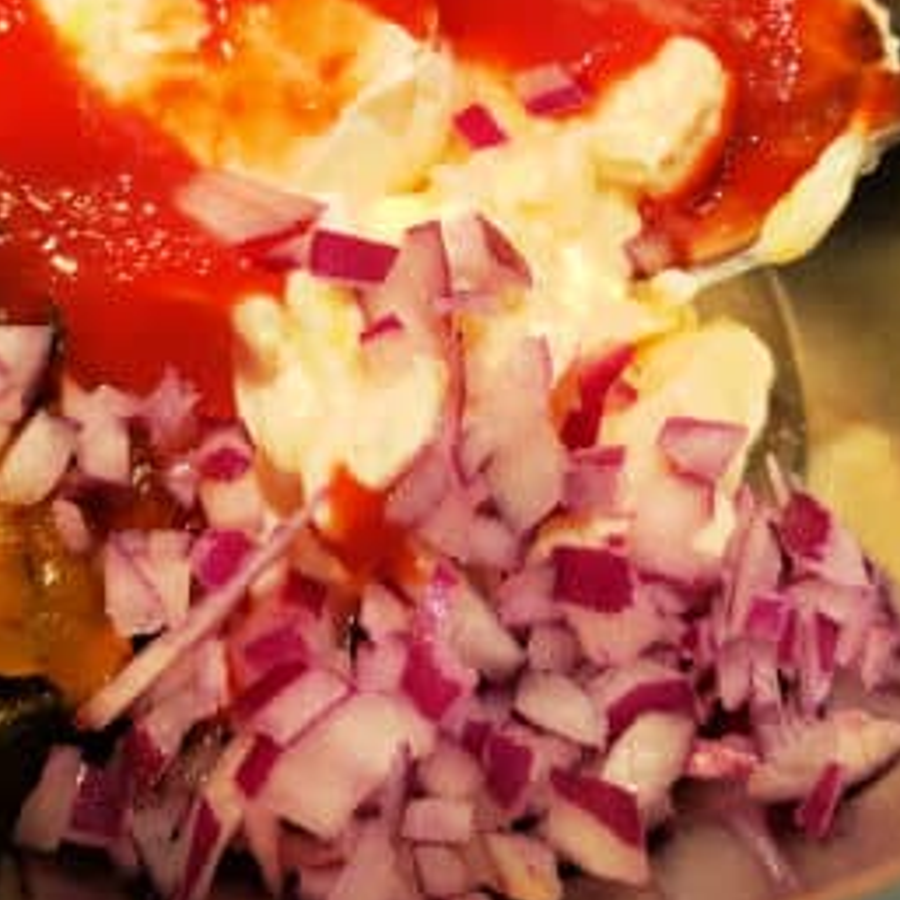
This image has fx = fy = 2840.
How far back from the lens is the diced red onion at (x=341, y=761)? about 20.8 centimeters
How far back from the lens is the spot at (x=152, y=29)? about 23.9 centimeters
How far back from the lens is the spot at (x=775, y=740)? about 21.2 centimeters
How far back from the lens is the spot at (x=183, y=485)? about 22.4 centimeters
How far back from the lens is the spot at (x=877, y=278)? about 24.4 centimeters
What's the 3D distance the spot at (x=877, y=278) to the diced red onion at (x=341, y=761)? about 6.8 centimeters
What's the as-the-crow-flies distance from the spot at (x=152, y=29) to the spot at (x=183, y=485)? about 4.0 centimeters
